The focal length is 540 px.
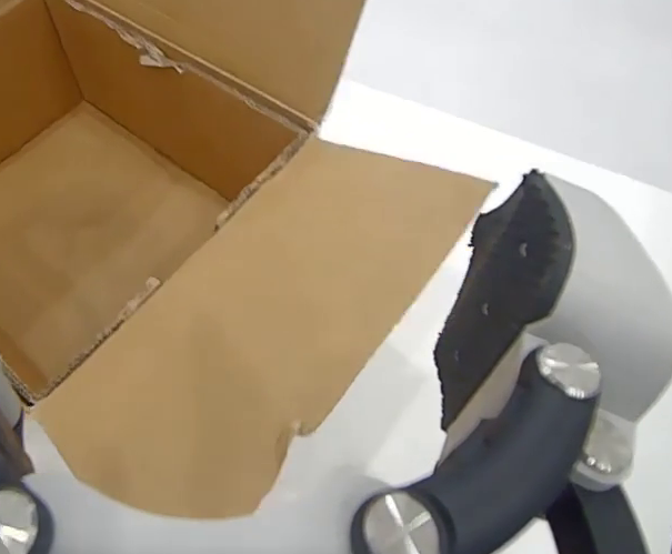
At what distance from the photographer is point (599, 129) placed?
1435 mm

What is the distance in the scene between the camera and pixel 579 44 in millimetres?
1597

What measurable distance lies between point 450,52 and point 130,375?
4.966 feet

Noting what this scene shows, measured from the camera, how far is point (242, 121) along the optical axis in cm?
37.1

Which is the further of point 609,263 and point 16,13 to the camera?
point 16,13

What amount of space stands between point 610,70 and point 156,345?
1658 mm

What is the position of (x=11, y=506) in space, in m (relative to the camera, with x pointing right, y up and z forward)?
(-0.036, -0.026, 0.058)

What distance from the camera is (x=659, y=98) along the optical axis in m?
1.512

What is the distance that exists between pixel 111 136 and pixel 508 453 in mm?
530

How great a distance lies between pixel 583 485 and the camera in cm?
8.9

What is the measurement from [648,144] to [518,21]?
0.534 m

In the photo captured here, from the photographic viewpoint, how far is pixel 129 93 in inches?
17.55

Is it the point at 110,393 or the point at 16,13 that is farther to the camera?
the point at 16,13

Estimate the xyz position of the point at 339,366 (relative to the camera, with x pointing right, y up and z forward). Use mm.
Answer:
(-1, -37, 233)

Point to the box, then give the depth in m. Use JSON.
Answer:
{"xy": [186, 69], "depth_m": 0.363}

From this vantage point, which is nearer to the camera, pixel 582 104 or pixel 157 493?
pixel 157 493

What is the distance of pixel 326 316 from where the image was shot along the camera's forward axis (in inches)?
9.91

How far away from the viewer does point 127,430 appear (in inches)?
9.44
